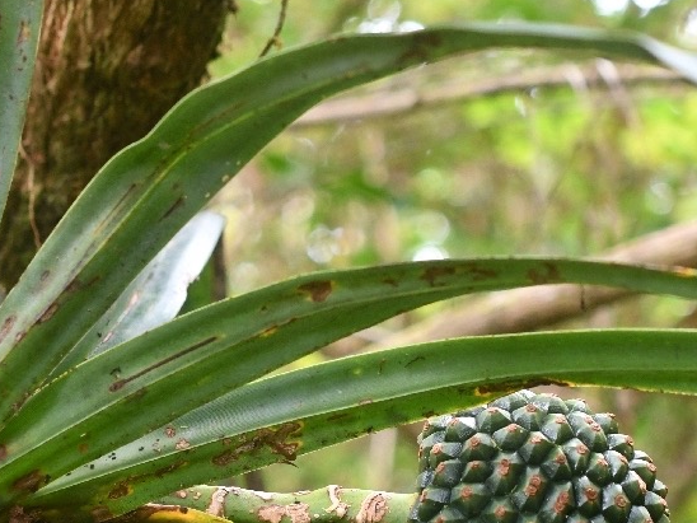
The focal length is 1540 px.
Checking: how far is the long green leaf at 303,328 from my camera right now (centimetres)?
Close to 57.3cm.

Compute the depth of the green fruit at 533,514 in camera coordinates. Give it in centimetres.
About 57.9cm from the camera.

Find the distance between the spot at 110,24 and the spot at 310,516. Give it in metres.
That's roughly 0.283m.

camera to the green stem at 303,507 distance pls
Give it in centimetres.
The depth is 60.7cm.

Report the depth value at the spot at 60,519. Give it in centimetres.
Maybe 61.0cm.

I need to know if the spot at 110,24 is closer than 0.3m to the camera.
nope

